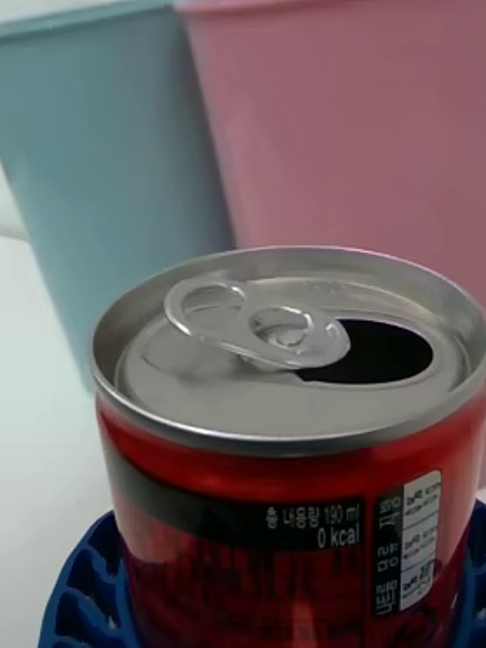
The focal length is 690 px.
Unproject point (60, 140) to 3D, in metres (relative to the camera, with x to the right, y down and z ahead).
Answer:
(-0.091, -0.092, 0.344)

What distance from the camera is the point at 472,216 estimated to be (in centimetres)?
25.4

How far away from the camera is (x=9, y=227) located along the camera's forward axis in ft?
2.593

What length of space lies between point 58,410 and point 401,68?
0.319 metres

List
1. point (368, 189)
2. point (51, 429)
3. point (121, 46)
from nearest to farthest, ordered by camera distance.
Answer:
point (368, 189)
point (121, 46)
point (51, 429)

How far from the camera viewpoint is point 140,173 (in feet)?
1.142

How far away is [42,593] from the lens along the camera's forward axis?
0.320 metres

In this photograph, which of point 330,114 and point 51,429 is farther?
point 51,429

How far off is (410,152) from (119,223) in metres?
0.174

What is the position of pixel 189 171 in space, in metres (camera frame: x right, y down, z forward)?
(-0.028, -0.079, 0.352)

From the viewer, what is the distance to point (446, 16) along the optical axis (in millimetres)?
214

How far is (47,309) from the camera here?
1.969ft

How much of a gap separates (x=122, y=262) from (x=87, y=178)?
1.90 inches

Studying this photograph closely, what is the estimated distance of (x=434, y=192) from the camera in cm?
24.7

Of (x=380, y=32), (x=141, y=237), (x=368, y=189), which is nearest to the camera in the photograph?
(x=380, y=32)

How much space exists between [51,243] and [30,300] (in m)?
0.250

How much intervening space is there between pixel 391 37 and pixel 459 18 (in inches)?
0.92

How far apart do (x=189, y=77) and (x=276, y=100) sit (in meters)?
0.104

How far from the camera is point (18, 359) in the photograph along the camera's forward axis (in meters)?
0.527

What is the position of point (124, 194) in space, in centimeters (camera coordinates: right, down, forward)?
(-6.0, -6.7, 35.4)

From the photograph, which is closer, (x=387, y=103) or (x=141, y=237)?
(x=387, y=103)

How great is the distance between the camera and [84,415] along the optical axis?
0.442 meters

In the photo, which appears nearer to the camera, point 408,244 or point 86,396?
point 408,244
